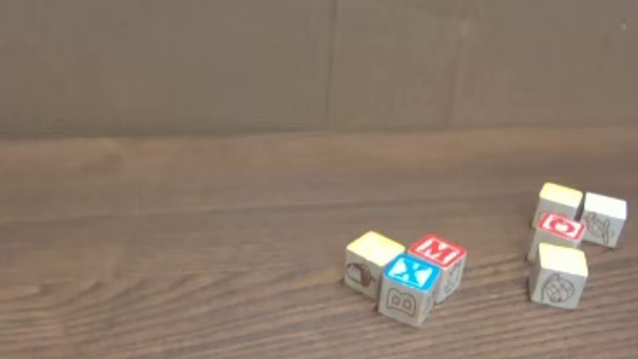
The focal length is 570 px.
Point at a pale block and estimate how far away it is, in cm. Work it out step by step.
Position in the image: (560, 273)
Opposite edges: (552, 306), (564, 248)
Apparent size = √((564 − 552)² + (306 − 248)²) = 59 px
Real size ≈ 4.0 cm
Depth = focal length × real size / apparent size = 570 × 4.0 / 59 = 38.6 cm
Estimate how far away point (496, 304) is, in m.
0.382
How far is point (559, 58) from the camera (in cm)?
64.5
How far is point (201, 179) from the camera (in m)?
0.524
